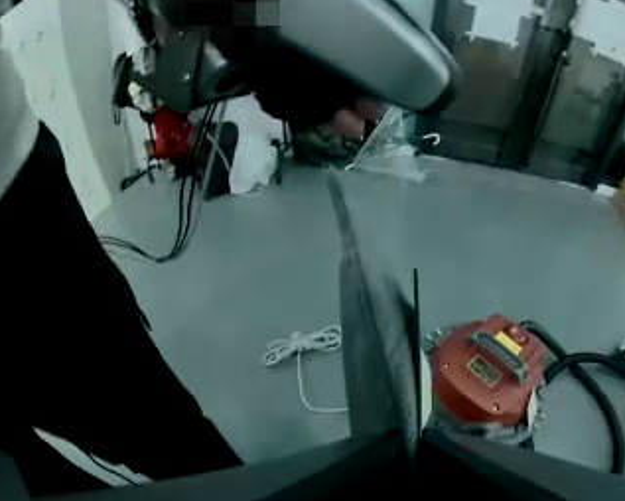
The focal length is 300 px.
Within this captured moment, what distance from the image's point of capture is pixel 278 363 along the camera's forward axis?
100.4 centimetres

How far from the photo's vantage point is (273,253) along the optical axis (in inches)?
57.78

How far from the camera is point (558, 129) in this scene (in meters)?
1.764

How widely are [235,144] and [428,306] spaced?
1.490 metres

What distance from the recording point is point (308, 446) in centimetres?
77.7

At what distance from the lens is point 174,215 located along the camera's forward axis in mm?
1838

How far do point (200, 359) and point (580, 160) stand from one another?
2.970 m

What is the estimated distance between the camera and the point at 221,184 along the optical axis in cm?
192.5

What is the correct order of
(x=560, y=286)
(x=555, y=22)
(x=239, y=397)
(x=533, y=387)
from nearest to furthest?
(x=533, y=387) → (x=239, y=397) → (x=560, y=286) → (x=555, y=22)

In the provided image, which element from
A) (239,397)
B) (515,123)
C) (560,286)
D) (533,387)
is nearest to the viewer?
(533,387)

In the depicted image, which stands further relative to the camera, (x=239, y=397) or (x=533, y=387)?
(x=239, y=397)

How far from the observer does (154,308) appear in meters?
1.280

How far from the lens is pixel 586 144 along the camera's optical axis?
5.677ft

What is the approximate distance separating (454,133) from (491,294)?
1.561 meters

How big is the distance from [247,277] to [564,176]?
261.4cm

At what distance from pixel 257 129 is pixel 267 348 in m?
1.405

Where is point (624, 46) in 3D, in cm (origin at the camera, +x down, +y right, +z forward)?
(-162.7, 204.4, 118.1)

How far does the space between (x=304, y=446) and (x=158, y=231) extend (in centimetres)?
142.6

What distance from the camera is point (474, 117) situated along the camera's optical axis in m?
1.995

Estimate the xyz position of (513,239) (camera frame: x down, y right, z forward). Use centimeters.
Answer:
(-8.5, 109.1, 139.6)

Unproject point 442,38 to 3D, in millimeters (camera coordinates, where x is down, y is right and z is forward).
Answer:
(-1497, 778, 1722)

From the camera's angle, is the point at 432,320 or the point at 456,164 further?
the point at 456,164

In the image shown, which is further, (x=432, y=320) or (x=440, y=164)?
(x=440, y=164)
